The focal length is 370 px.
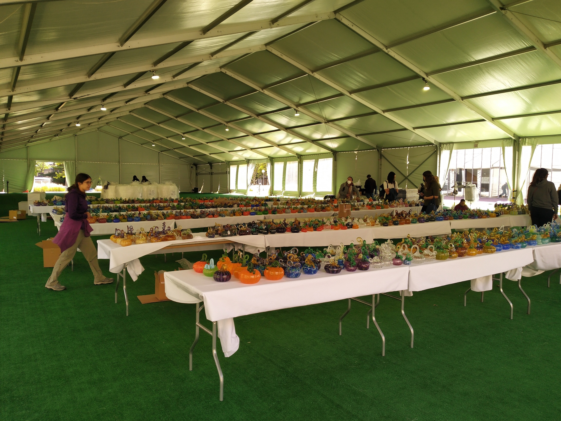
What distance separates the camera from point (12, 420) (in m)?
2.26

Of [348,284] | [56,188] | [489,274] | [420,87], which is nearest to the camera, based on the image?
[348,284]

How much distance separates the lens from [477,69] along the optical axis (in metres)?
10.1

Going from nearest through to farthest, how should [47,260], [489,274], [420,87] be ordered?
[489,274], [47,260], [420,87]

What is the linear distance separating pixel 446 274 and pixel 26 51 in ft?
21.2

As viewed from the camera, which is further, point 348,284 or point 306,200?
point 306,200

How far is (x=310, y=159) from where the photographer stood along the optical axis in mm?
23531

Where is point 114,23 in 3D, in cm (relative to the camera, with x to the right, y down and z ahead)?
(-255, -288, 574)

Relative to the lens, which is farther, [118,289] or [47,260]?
[47,260]

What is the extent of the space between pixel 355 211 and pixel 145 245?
597cm

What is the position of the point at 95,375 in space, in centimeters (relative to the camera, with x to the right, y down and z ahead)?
(-139, 124, 281)

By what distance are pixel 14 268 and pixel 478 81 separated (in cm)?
1195

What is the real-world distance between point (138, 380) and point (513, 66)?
35.8ft

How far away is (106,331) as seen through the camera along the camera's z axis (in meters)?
3.64

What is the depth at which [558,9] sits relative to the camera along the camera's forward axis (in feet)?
24.0

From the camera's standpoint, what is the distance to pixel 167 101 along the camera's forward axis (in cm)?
1883

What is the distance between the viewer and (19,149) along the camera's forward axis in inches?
1002

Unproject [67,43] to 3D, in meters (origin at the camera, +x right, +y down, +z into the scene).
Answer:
(-3.40, -2.67, 5.98)

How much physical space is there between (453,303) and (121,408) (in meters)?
3.85

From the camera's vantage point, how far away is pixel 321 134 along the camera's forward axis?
19094mm

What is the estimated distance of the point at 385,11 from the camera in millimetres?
8688

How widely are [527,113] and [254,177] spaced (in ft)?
64.8

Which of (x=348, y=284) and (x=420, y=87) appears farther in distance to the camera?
(x=420, y=87)
